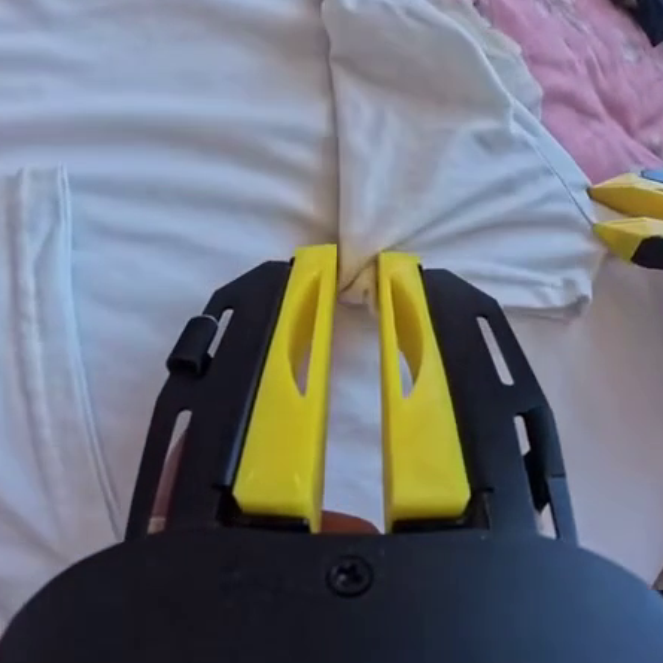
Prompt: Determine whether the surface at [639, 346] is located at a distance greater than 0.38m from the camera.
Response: No.

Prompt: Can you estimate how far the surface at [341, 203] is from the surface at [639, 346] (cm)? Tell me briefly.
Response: The distance from the surface at [639, 346] to the surface at [341, 203] is 21.7cm.

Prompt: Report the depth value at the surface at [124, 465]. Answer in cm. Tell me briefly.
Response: Seen from the camera, the surface at [124, 465] lies at a depth of 14.8cm.

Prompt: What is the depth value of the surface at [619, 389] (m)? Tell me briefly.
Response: The surface at [619, 389] has a depth from the camera of 0.224m.

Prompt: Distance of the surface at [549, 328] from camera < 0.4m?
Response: Yes.

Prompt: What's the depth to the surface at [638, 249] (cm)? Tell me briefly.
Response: The camera is separated from the surface at [638, 249] by 17.6cm.

